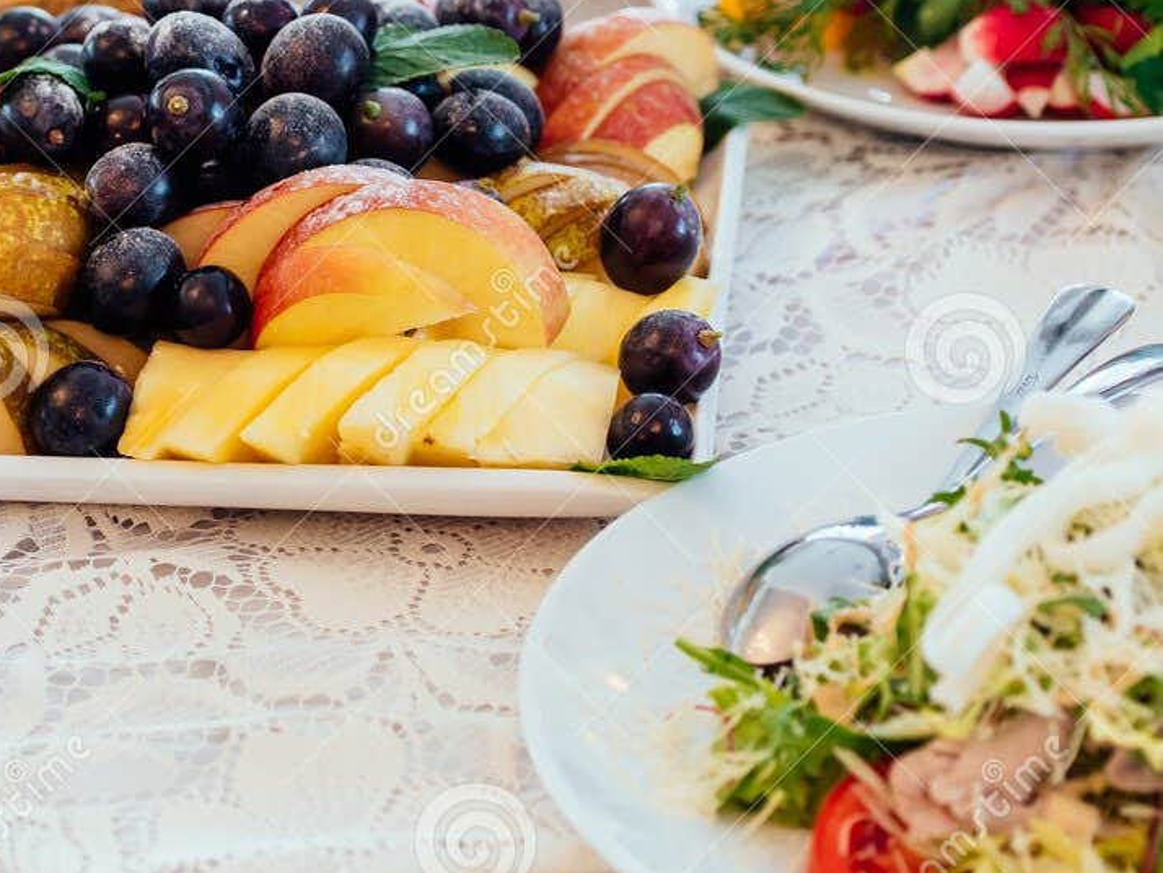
Query: Length of the straight line joining the fruit platter at pixel (266, 256) and the serving spoon at pixel (877, 543)? In inches, please.
Result: 7.9 inches
Query: Length of the straight line joining the surface at (567, 500) and the white dinner plate at pixel (274, 476)? In inches, please.
Result: 3.1 inches
Query: Length of the straight line joining the surface at (1131, 605) and the surface at (1025, 8)? In inches, please.
Result: 13.4 inches
Query: Depth to the fruit platter, please. In inches, please.
Result: 45.6 inches
